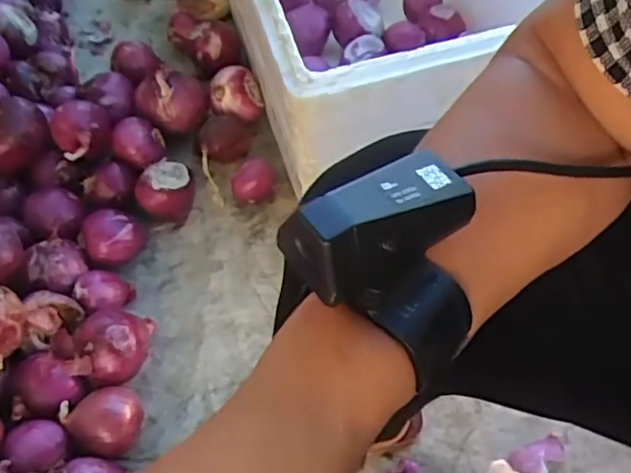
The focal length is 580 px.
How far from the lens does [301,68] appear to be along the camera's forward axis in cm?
67.1

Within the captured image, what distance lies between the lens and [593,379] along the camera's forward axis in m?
0.362

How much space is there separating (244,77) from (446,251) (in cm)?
75.0

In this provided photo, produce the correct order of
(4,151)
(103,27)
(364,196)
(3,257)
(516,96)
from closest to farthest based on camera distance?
(364,196), (516,96), (3,257), (4,151), (103,27)

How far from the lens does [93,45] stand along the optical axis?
107.6 cm

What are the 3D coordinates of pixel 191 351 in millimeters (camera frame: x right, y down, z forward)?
(-166, 154, 781)

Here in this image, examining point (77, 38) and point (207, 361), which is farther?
point (77, 38)

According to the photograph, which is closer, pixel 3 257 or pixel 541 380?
pixel 541 380

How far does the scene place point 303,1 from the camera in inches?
41.49

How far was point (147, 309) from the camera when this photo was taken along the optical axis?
808 mm

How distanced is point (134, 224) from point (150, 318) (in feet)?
0.435

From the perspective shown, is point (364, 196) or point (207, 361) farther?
point (207, 361)

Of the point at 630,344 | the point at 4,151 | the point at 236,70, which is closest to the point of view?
the point at 630,344

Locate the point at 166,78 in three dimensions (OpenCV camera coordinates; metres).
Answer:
(-0.229, -0.242, 0.890)

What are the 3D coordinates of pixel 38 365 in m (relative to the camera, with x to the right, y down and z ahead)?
(-0.324, 0.151, 0.681)

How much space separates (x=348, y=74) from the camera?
0.665 metres

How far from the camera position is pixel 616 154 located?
271 millimetres

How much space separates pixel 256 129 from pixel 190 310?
0.335 m

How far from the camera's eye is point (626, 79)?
24.6 cm

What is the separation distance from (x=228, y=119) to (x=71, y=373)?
0.453 m

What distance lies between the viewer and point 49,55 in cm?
96.6

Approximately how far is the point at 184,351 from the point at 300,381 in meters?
0.610

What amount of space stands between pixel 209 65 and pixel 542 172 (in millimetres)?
852
